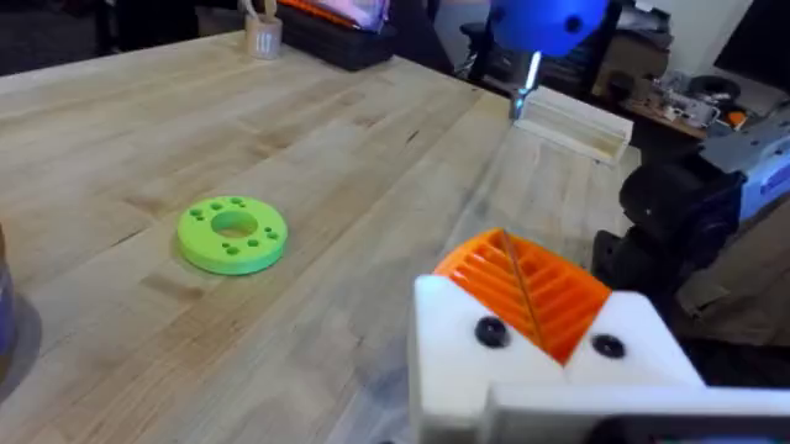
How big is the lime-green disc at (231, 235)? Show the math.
Real size ≈ 8.6 cm
Opposite edges: (178, 235), (286, 235)
Size in pixels = 286 − 178 = 108 px
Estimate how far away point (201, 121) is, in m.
0.552
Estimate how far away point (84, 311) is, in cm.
31.1
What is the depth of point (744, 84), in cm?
173.4
